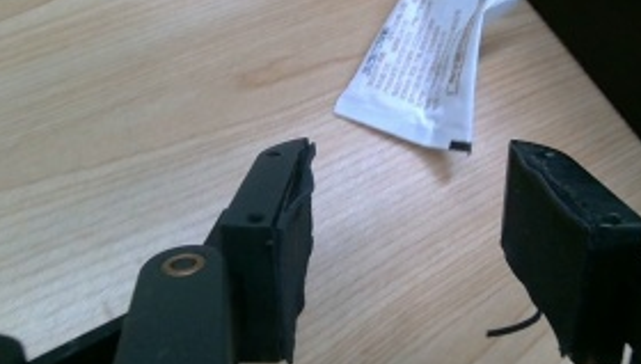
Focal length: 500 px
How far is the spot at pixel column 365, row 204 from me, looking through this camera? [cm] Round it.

Roughly 15 centimeters.

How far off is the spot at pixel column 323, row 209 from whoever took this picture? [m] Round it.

Its depth is about 0.14 meters.

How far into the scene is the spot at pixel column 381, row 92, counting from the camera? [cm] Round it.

Estimated at 16 centimeters.

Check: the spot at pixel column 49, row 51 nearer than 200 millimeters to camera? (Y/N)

Y

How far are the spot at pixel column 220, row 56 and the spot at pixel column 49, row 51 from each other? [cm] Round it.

Roughly 5 centimeters in a straight line.

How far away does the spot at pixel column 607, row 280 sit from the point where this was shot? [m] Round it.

It's 0.07 meters away.

